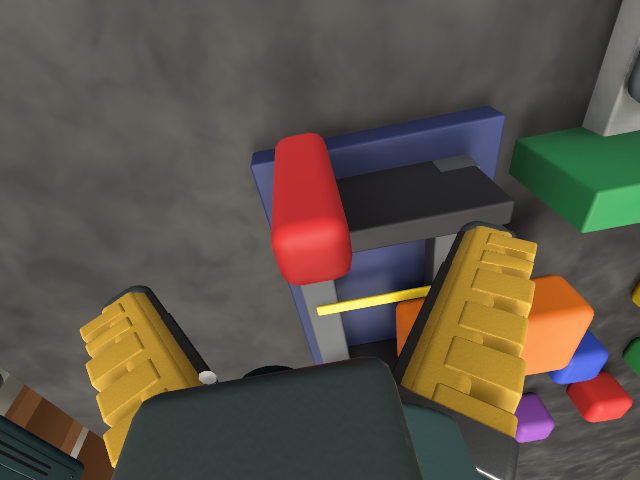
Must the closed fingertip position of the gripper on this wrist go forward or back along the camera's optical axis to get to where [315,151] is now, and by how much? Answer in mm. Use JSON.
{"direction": "forward", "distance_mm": 25}

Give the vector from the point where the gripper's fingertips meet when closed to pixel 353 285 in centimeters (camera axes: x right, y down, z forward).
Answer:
(3.2, 2.2, 14.6)

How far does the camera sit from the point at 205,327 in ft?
1.065

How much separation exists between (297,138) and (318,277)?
0.085 metres

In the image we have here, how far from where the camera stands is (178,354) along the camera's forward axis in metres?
0.093

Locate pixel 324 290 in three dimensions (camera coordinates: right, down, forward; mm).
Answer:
(3, 38, 247)

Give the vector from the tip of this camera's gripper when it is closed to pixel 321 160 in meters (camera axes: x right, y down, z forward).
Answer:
(0.005, -0.052, 0.017)

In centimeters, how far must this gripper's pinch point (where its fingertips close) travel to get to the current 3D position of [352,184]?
9.4

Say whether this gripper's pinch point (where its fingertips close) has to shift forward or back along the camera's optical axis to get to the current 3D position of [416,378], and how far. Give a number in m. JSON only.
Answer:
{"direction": "back", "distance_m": 0.054}

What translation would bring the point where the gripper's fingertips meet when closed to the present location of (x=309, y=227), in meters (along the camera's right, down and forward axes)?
(0.001, -0.021, -0.021)

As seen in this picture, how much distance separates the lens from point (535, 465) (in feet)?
2.226

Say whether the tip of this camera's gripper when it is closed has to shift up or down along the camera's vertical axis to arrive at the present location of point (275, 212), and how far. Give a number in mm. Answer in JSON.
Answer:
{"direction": "up", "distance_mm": 27}

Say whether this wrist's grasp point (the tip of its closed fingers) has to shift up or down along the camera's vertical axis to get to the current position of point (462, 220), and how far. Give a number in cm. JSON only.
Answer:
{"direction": "up", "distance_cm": 2.7}

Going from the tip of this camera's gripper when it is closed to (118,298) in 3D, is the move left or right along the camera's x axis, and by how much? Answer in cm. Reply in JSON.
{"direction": "left", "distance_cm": 6.7}

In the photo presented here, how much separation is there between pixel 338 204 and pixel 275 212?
0.023 m

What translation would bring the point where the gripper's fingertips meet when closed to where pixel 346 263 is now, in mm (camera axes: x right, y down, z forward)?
(14, -8, -13)

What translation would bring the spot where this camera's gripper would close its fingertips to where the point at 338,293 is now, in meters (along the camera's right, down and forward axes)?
(0.020, 0.029, 0.151)

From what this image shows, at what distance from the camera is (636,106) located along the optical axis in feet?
0.663

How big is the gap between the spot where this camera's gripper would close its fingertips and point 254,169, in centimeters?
10.4

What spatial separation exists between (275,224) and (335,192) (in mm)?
28
